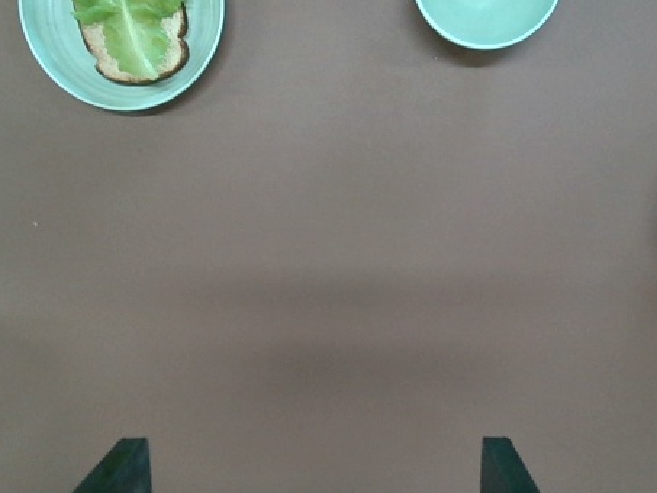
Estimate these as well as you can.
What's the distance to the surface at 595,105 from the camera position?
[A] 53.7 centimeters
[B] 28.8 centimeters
[A] 53.7 centimeters
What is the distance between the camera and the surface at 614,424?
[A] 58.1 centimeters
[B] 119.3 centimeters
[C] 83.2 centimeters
[A] 58.1 centimeters
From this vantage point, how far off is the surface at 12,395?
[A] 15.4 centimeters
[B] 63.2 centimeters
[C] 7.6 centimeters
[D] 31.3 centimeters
[B] 63.2 centimeters
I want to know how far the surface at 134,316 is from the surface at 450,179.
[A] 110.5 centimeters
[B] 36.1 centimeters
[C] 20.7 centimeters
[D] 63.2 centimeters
[B] 36.1 centimeters
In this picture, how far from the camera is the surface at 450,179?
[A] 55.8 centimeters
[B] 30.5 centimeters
[A] 55.8 centimeters
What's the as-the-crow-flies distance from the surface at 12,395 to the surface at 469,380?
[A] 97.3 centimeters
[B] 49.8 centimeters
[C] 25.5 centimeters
[B] 49.8 centimeters
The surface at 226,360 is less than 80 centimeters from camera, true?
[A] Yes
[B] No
[A] Yes
